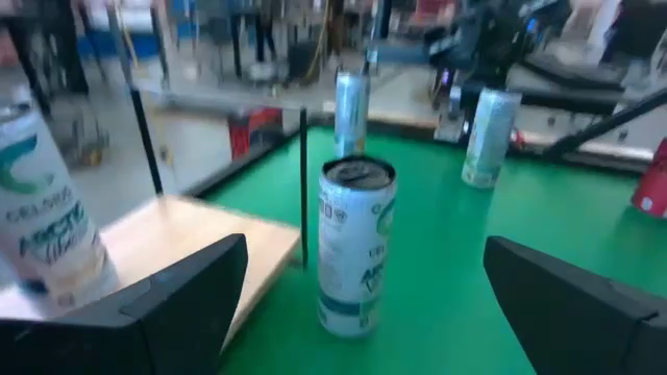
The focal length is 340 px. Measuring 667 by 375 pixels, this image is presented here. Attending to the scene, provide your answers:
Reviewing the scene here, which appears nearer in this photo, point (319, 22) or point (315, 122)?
point (315, 122)

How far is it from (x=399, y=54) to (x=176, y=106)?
3255mm

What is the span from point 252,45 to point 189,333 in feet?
16.534

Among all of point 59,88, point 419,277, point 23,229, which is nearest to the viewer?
point 23,229

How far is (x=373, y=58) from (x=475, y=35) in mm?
756

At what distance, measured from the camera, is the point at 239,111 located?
92.33 inches

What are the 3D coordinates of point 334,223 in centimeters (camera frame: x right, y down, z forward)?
(-0.2, 2.3, 24.1)

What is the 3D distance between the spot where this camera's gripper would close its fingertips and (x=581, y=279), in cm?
5.7

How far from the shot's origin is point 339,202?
231 millimetres

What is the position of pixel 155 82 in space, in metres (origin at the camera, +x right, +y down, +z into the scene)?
(-1.964, -1.181, 3.649)

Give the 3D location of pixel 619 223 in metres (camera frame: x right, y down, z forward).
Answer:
(0.392, 0.045, 0.462)

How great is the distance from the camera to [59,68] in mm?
3012

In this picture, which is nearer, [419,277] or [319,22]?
[419,277]

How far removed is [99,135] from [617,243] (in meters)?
3.484

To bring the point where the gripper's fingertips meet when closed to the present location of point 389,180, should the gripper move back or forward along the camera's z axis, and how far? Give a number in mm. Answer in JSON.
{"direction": "forward", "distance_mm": 127}

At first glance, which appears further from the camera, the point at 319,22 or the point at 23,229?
the point at 319,22

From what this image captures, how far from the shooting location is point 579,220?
468mm

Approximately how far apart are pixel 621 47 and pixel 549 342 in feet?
15.027

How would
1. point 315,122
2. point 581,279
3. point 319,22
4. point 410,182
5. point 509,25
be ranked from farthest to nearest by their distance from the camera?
point 319,22 → point 315,122 → point 410,182 → point 509,25 → point 581,279

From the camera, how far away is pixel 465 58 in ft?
1.626

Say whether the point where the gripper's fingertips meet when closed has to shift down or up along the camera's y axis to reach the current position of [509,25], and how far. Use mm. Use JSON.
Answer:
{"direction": "up", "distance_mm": 243}

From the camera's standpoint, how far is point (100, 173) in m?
2.293

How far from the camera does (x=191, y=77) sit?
449.1cm

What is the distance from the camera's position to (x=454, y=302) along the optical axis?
1.091 feet

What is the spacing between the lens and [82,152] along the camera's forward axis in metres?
2.580

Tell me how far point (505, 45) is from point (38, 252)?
1.835 feet

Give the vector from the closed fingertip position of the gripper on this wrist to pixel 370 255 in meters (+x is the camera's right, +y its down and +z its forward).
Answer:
(0.016, 0.029, 0.144)
